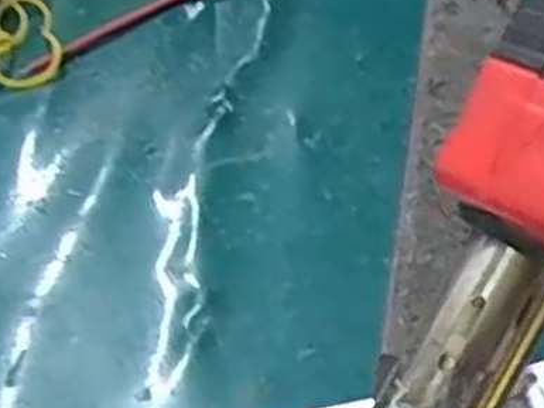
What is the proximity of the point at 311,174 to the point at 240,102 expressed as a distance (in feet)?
0.137

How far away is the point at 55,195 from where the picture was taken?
0.296 meters

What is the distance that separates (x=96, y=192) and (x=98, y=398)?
0.076 metres

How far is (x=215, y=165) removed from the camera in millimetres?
306

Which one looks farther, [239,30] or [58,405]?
[239,30]

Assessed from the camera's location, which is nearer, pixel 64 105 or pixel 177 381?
pixel 177 381

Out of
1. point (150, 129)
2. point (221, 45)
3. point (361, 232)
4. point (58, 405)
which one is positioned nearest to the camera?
point (58, 405)

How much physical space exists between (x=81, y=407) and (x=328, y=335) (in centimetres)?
6.5

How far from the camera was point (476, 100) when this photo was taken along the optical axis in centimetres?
15.6

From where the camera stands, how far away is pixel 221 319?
10.24 inches

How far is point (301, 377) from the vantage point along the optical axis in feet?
0.814

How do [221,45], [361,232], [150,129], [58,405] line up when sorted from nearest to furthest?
[58,405] → [361,232] → [150,129] → [221,45]

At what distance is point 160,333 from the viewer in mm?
257

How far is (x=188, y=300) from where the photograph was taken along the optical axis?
26.5cm

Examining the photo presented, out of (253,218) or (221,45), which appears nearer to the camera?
(253,218)

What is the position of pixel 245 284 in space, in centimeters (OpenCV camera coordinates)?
(-0.7, 2.2, 27.1)

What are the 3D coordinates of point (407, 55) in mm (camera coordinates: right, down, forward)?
(47, -52, 355)

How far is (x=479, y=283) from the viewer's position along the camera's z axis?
0.156 m

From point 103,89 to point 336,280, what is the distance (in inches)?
4.36

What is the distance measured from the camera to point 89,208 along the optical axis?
0.964 feet

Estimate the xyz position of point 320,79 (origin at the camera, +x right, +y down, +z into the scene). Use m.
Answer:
(0.016, -0.042, 0.344)

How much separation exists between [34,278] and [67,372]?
3.3 cm

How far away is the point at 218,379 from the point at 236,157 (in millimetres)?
86
